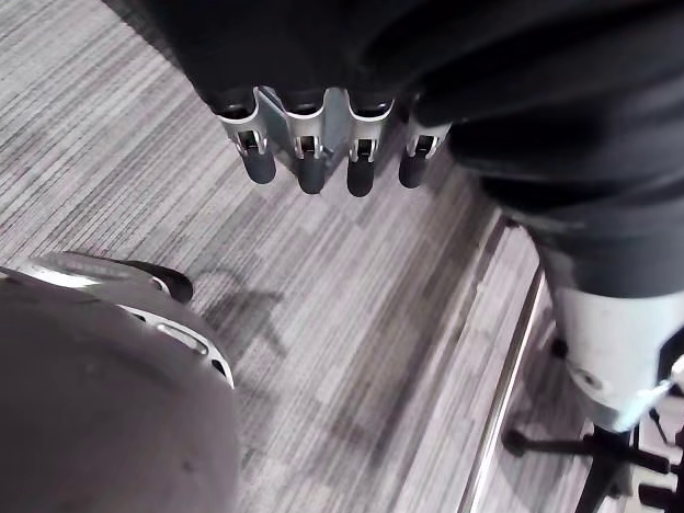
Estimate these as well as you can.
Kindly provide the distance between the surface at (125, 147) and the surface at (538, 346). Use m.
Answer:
Close to 1.030 metres.
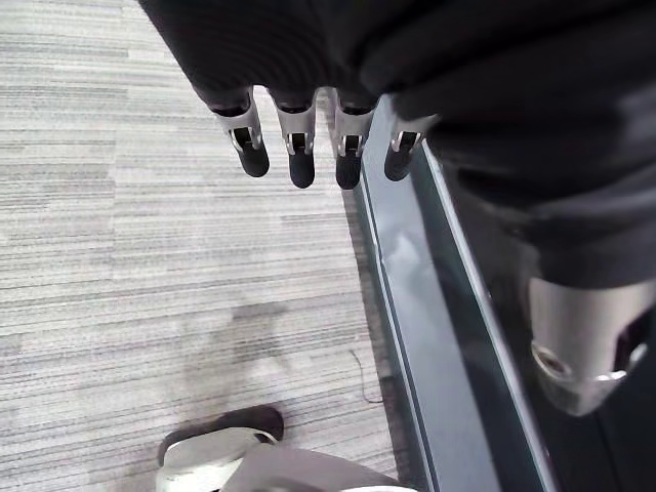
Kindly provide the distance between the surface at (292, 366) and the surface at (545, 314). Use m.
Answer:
Close to 0.511 metres.
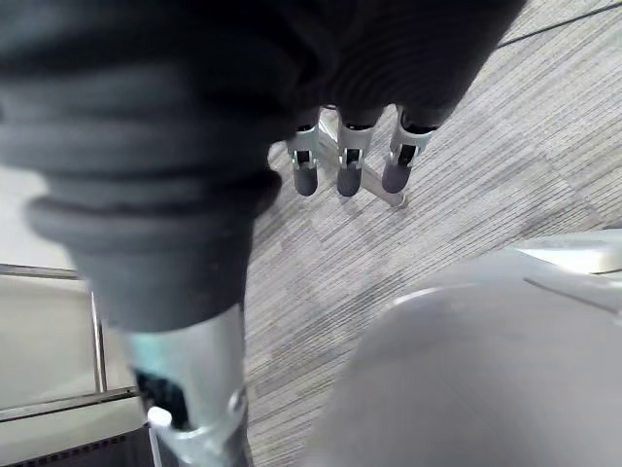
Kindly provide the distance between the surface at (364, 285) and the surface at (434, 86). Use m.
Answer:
Close to 0.594 metres.
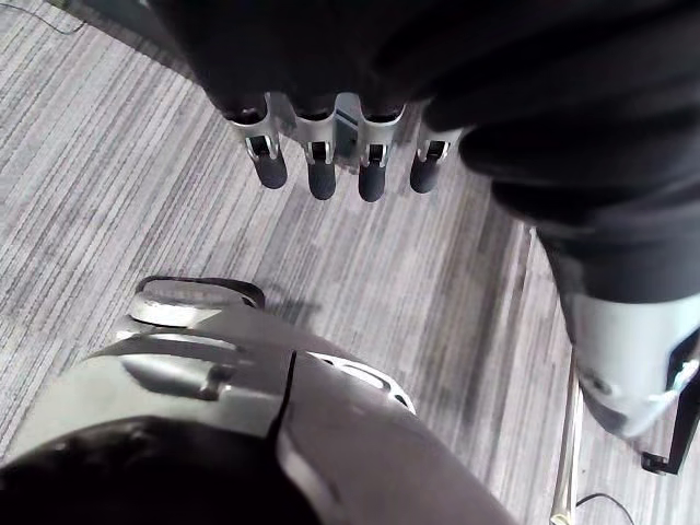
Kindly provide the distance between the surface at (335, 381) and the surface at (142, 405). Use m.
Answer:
Close to 0.091 metres.
